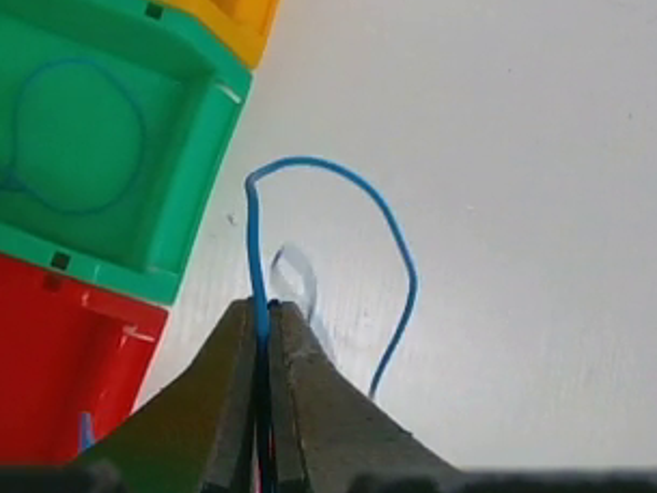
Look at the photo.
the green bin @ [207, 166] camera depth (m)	0.397
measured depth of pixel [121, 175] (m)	0.419
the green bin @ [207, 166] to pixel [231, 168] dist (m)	0.042
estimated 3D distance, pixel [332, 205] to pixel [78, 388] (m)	0.161
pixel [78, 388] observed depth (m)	0.390
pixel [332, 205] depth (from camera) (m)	0.455
